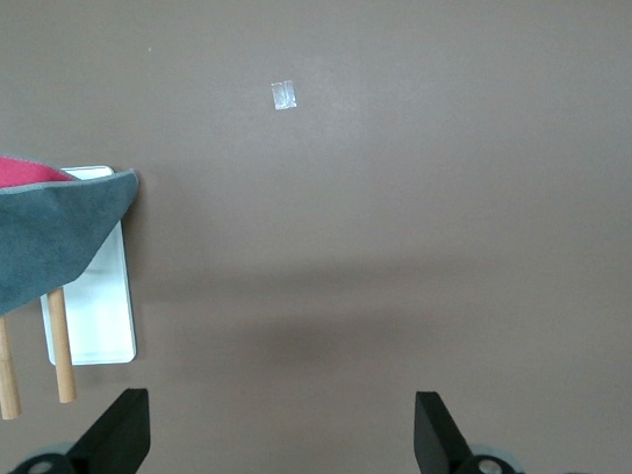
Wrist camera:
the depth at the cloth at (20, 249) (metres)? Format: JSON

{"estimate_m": 0.378}

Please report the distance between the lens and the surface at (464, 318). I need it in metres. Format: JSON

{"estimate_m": 0.546}

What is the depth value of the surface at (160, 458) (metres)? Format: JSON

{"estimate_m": 0.577}

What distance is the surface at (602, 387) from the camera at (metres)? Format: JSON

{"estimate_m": 0.555}

